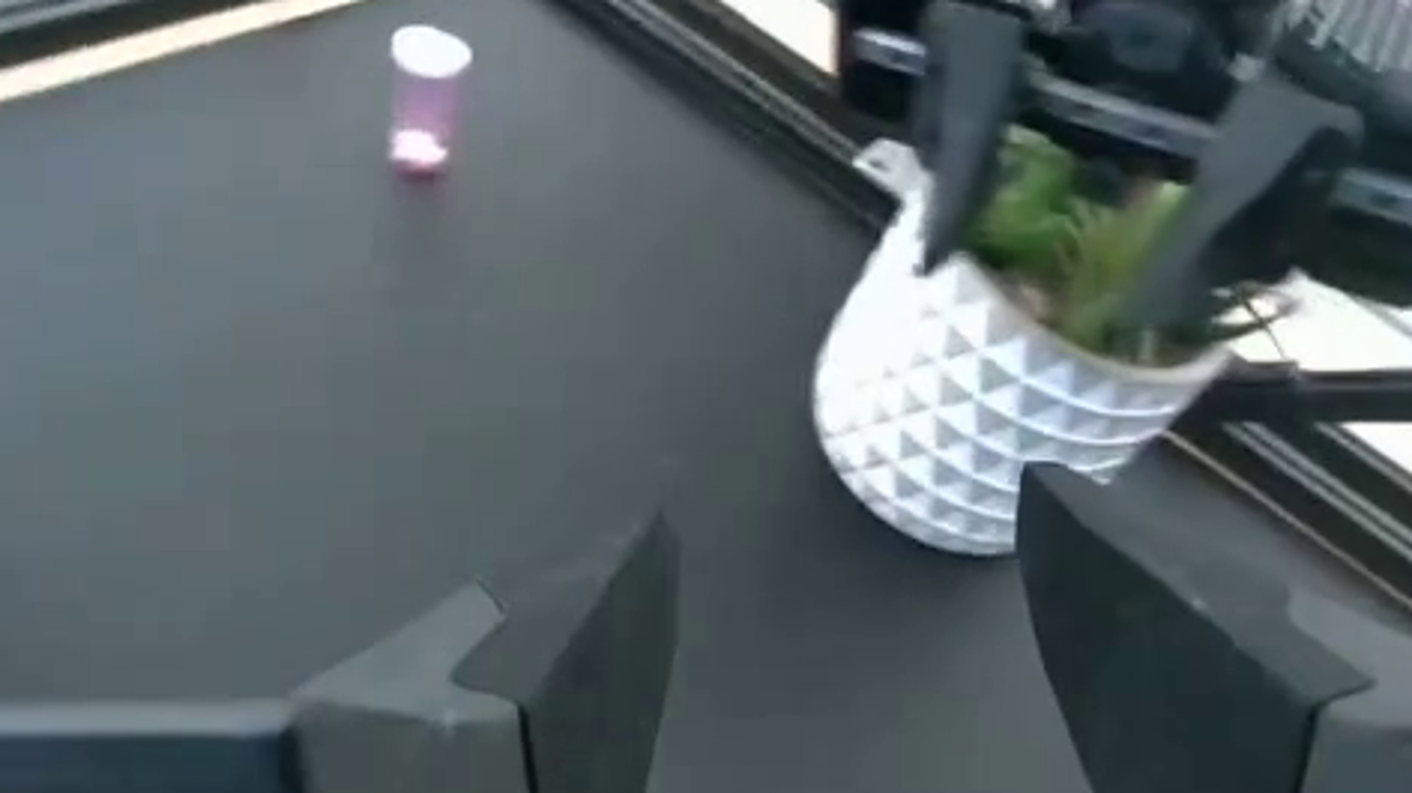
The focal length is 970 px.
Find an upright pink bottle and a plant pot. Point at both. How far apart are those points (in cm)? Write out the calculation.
Upright pink bottle: pixel (426, 94), depth ~ 41.8 cm
Plant pot: pixel (991, 408), depth ~ 34.2 cm
Difference in the image plane ~ 26.1 cm
Depth difference = 41.8 - 34.2 = 7.6 cm
Distance = sqrt(difference in the image plane**2 + depth difference**2) = sqrt(26.1**2 + 7.6**2) = 27.2 cm
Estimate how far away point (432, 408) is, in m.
0.364
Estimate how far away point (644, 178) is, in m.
0.496
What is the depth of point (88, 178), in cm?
37.8
